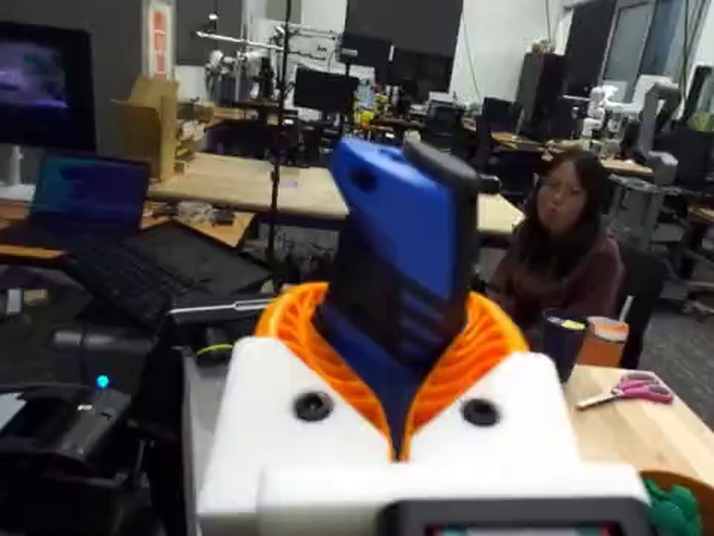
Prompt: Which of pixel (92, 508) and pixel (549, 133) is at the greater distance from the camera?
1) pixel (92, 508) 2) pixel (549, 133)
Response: 2

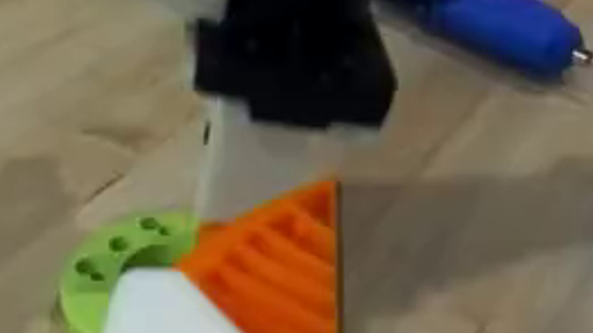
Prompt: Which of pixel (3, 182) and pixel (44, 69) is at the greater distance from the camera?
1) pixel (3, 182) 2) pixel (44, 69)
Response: 2

